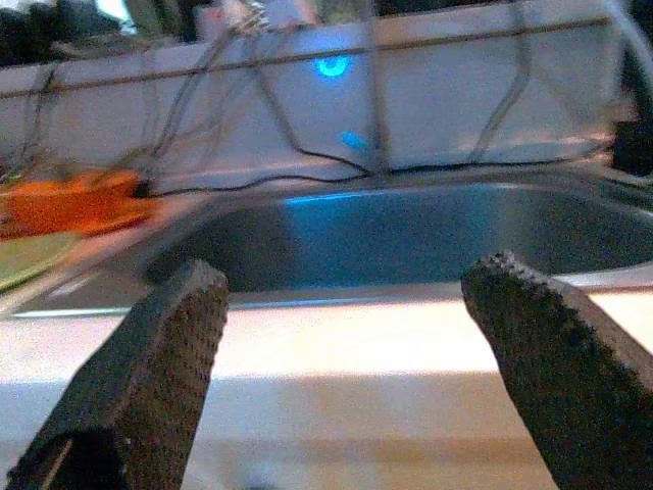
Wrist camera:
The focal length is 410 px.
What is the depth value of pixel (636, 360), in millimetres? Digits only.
60

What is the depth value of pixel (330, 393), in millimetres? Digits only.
178

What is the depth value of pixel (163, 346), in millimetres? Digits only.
68

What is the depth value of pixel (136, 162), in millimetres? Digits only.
689

